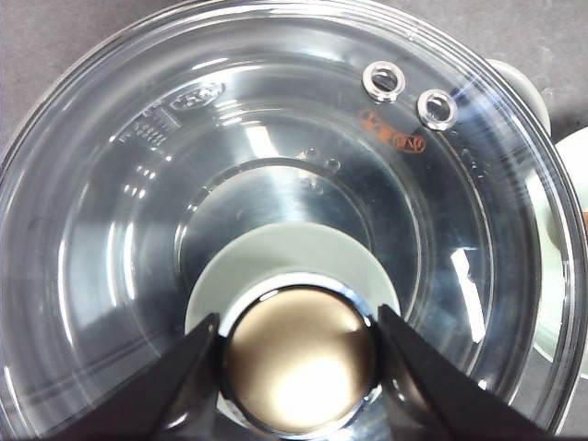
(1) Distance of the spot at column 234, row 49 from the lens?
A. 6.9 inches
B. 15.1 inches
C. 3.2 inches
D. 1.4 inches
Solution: A. 6.9 inches
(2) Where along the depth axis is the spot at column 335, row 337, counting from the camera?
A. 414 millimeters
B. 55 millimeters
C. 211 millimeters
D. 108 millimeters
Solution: D. 108 millimeters
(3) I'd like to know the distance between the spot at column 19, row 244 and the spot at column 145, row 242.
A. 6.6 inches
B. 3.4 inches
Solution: B. 3.4 inches
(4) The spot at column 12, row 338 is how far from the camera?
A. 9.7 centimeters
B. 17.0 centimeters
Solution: B. 17.0 centimeters
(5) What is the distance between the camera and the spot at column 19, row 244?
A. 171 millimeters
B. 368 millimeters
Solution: A. 171 millimeters
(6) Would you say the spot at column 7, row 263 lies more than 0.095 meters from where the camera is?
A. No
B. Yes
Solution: B. Yes
